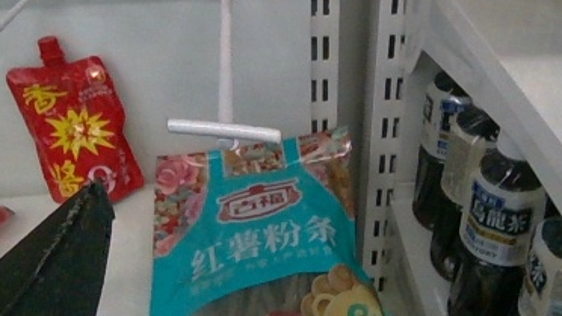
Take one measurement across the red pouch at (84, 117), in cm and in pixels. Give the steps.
Physical size ≈ 8.6 cm
Opposite edges: (34, 137), (121, 103)
Size in the image = √((121 − 34)² + (137 − 103)²) = 93 px
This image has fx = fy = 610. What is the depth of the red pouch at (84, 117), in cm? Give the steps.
Distance = focal length × physical size ÷ size in the image = 610 × 8.6 ÷ 93 = 56.4 cm
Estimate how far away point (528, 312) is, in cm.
41.9
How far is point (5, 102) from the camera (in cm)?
56.7
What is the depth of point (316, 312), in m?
0.435
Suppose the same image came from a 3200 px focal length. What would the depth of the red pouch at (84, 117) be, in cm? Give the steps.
Distance = focal length × physical size ÷ size in the image = 3200 × 8.6 ÷ 93 = 295.9 cm
